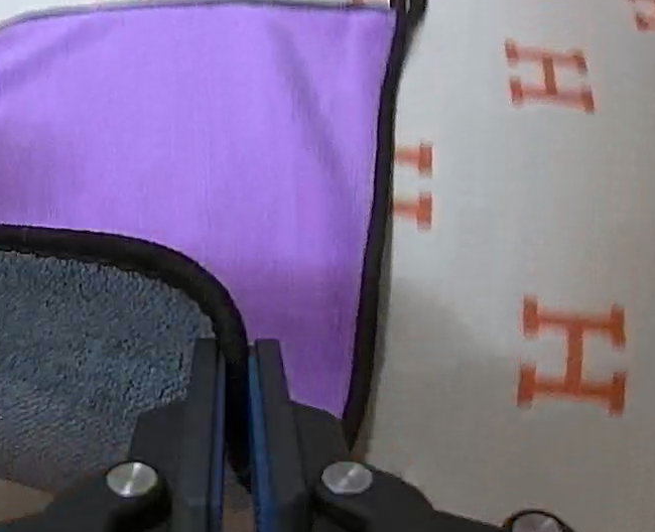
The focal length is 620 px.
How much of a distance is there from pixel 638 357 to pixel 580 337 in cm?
2.8

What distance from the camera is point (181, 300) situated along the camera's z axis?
135 millimetres

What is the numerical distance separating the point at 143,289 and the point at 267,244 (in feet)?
0.425

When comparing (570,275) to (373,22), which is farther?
(373,22)

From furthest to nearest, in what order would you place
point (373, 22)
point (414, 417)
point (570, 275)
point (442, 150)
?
point (373, 22) → point (442, 150) → point (570, 275) → point (414, 417)

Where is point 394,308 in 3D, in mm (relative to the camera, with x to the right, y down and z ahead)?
(28, 18, 253)

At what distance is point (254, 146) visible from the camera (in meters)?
0.289

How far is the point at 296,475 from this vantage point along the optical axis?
79 millimetres

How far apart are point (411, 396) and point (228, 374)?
13.6 cm

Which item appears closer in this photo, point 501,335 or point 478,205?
point 501,335

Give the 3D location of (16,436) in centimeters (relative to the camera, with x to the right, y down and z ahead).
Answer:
(-7.6, 4.5, 13.6)

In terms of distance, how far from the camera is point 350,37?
315mm

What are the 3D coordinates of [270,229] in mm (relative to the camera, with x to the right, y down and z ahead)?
(-25, -16, 267)

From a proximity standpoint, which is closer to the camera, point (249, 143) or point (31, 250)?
point (31, 250)

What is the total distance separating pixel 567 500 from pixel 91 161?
26.8cm

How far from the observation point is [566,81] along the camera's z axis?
0.987 ft

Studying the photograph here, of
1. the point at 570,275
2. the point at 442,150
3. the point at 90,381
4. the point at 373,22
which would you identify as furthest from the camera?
the point at 373,22

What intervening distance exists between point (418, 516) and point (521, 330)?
0.186 metres

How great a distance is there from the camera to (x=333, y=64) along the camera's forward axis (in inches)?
12.12

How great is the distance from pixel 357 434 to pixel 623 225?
0.152m

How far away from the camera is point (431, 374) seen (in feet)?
0.785

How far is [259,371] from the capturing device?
0.107 meters

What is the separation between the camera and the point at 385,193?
270mm
